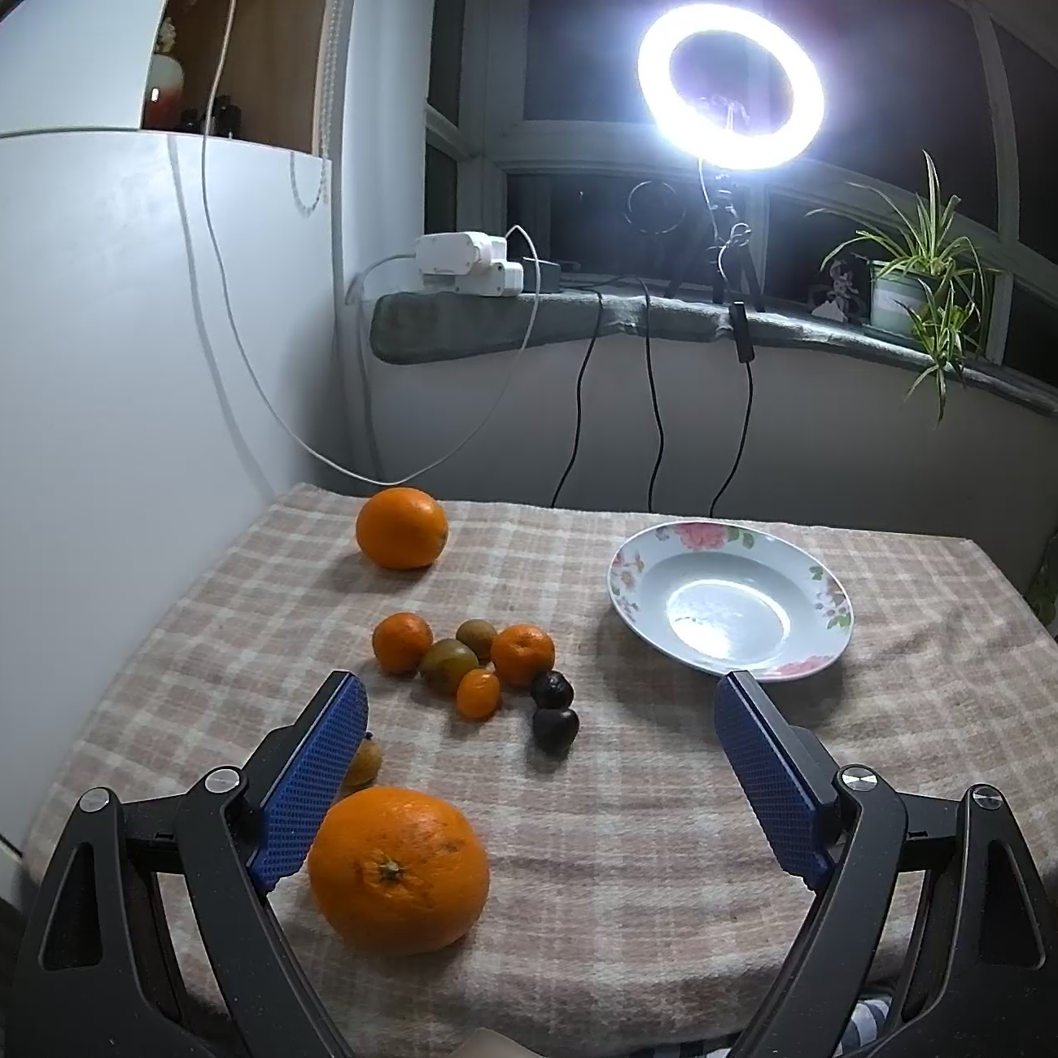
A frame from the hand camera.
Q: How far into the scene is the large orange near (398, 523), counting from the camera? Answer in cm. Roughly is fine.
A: 37 cm
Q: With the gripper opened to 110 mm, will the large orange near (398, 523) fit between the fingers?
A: Yep
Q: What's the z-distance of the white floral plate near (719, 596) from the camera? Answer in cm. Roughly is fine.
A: 36 cm
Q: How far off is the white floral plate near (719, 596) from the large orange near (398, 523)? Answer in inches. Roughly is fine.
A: 10 in
